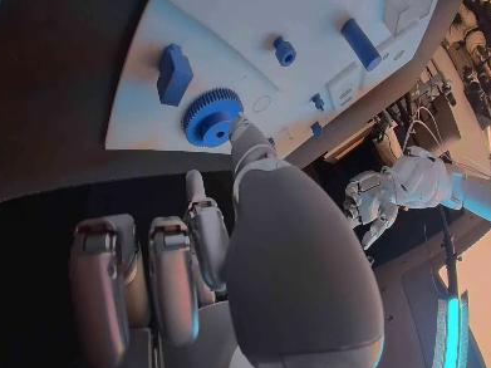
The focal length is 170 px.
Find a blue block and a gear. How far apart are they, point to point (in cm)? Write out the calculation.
Blue block: at (173, 70), depth: about 7.5 cm
Gear: at (212, 117), depth: about 14.1 cm
Difference across the image: about 1.0 cm
Depth difference = 14.1 - 7.5 = 6.6 cm
Distance = sqrt(difference across the image^2 + depth difference^2) = sqrt(1.0^2 + 6.6^2) = 6.7 cm
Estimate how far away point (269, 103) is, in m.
0.189
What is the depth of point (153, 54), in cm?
8.1
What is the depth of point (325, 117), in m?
0.316
